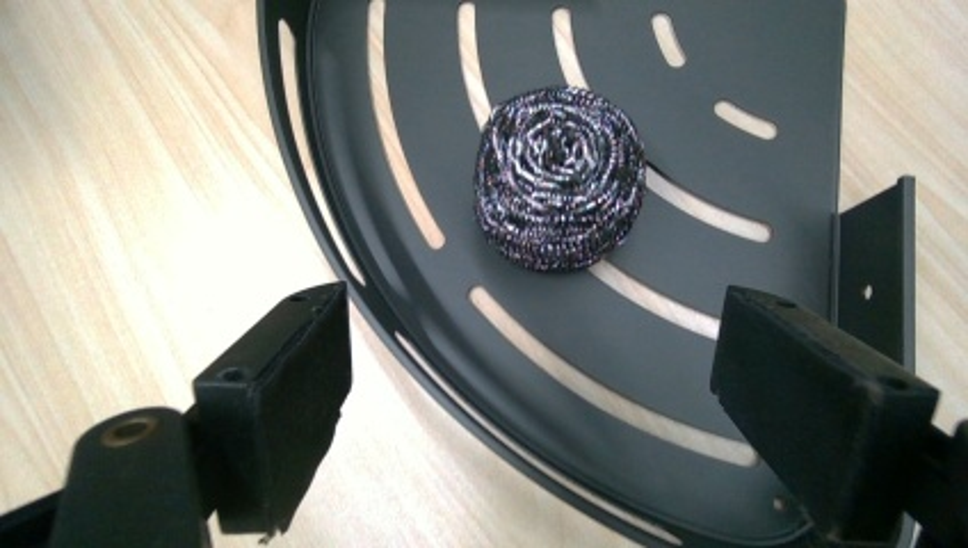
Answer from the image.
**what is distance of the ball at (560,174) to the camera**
15.4 centimetres.

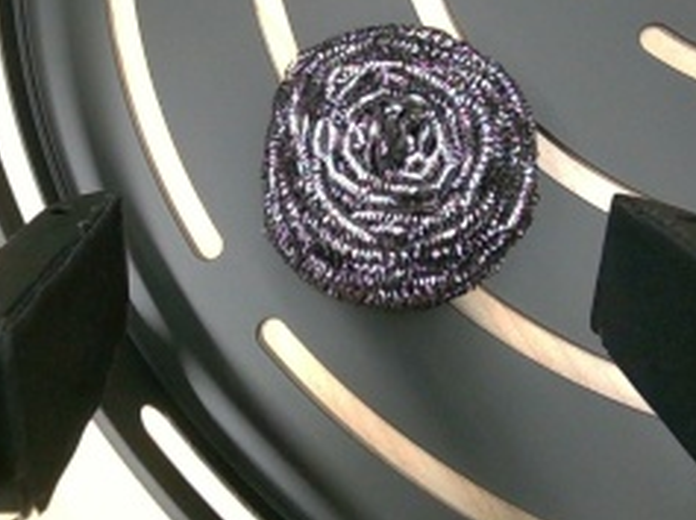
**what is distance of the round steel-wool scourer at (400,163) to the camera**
12.2 centimetres.

